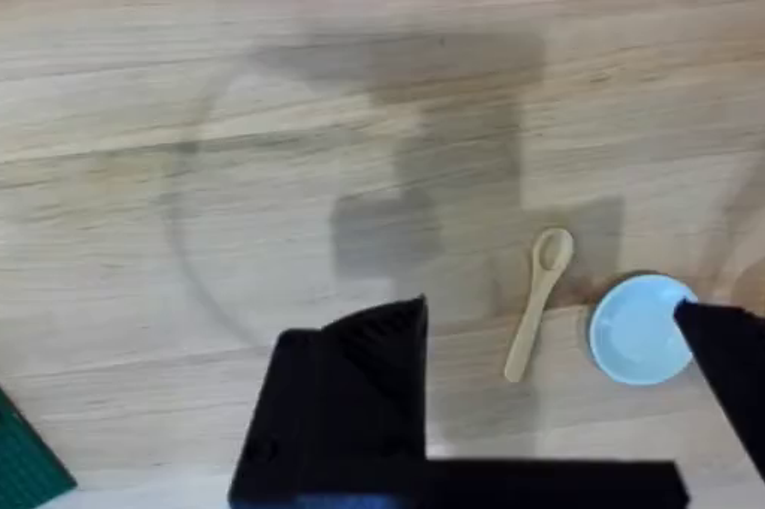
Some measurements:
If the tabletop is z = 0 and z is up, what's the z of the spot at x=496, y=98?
0 mm
